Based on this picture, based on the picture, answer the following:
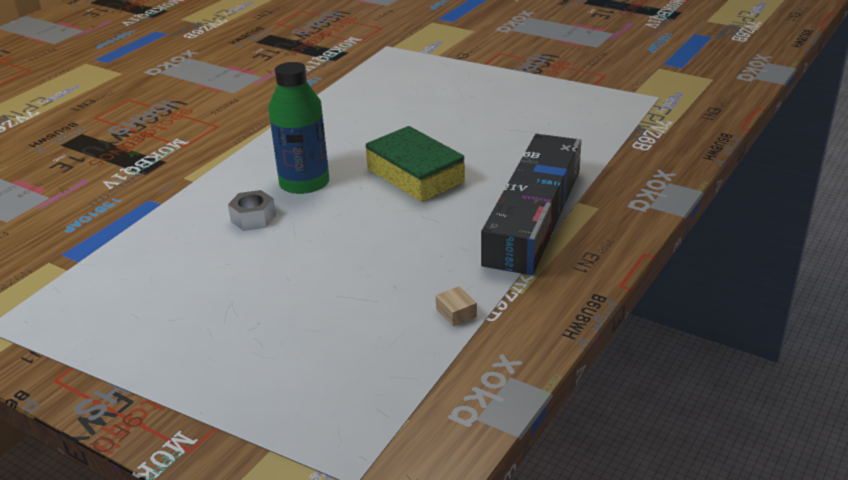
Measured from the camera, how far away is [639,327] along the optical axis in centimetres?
185.0

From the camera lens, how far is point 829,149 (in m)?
2.389

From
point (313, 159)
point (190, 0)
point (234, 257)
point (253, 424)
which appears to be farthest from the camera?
point (190, 0)

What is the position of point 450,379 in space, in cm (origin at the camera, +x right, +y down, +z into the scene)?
(2.0, 10.8, 74.4)

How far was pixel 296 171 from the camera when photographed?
96.5cm

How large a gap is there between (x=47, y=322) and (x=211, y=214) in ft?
0.649

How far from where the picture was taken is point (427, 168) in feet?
3.113

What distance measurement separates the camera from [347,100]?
115.5 centimetres

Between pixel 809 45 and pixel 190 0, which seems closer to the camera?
pixel 809 45

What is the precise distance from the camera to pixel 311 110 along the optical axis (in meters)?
0.936

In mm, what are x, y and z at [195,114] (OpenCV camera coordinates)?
(-271, -149, 1143)

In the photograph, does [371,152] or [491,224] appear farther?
[371,152]

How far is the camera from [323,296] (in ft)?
2.741

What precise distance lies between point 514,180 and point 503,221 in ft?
0.235

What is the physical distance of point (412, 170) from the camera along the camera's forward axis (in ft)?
3.106

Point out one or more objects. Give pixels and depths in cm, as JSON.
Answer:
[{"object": "box", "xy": [531, 205], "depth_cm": 87.1}, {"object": "sponge", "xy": [415, 163], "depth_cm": 95.8}]

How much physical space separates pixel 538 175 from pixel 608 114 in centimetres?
22.6
